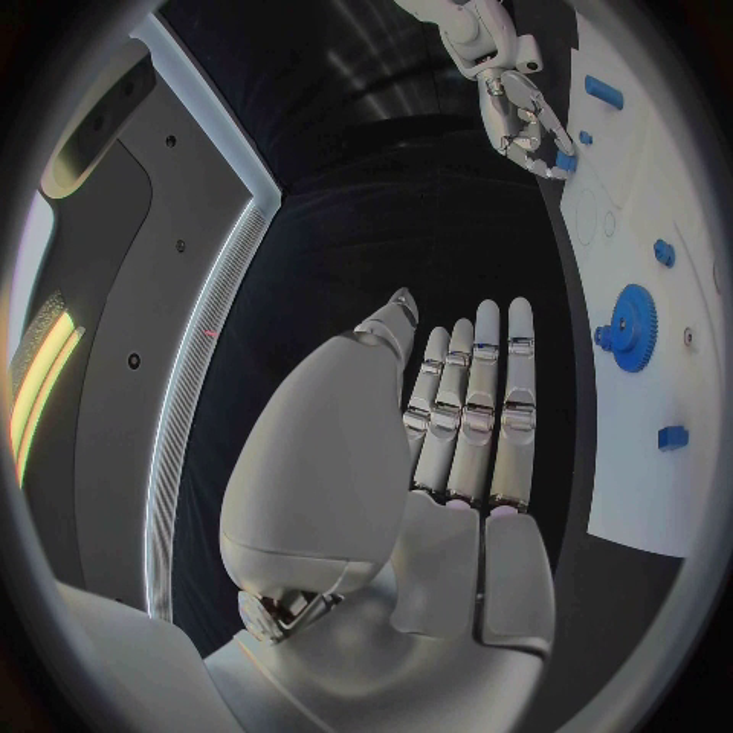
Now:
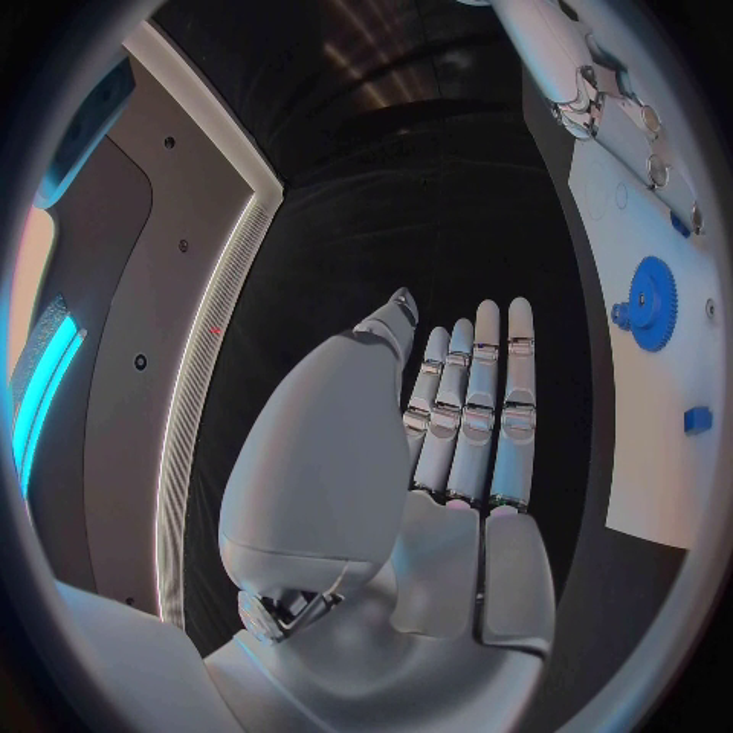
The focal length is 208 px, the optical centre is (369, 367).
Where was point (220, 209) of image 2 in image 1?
[219, 211]
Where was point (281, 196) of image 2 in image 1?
[279, 201]
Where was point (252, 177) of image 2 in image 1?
[251, 181]
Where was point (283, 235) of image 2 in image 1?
[280, 241]
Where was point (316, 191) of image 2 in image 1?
[315, 199]
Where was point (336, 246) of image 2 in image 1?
[333, 255]
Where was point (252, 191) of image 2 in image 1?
[251, 195]
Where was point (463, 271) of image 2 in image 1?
[456, 285]
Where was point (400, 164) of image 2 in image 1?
[398, 176]
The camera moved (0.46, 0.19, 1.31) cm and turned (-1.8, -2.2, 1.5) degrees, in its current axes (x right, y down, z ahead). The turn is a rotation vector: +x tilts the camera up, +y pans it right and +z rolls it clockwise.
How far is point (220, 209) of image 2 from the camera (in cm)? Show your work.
In image 1: (219, 211)
Lens distortion: too large to triangulate
Depth by eye ≈ 109.6 cm
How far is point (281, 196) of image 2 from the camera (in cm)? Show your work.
In image 1: (279, 201)
Lens distortion: too large to triangulate
Depth by eye ≈ 143.4 cm
